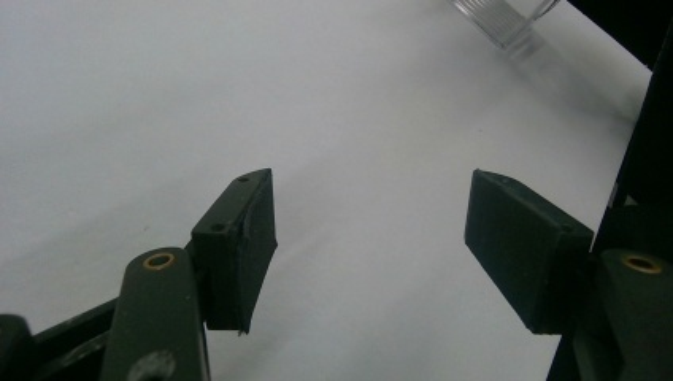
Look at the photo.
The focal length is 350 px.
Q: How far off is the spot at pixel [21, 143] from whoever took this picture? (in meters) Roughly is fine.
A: about 0.14 m
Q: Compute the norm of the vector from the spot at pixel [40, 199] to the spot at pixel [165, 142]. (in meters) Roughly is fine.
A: about 0.05 m
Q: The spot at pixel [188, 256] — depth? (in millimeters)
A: about 71 mm
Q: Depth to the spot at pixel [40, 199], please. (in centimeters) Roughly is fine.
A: about 14 cm
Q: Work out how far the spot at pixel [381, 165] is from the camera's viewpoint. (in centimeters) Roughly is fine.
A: about 21 cm
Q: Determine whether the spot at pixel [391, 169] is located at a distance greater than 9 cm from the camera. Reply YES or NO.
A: YES
